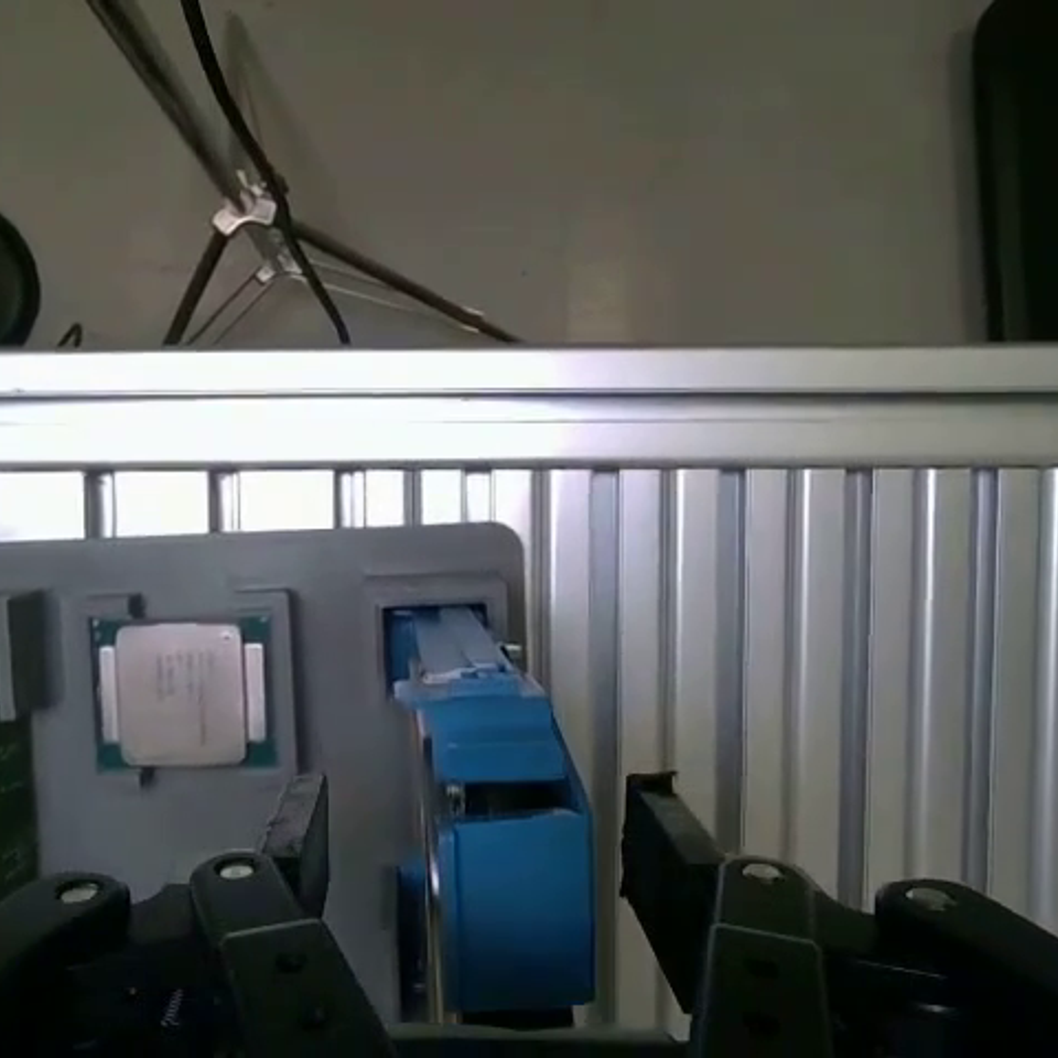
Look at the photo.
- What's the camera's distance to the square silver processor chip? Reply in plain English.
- Looks like 25.5 cm.
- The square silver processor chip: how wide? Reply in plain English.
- Approximately 3.8 cm.
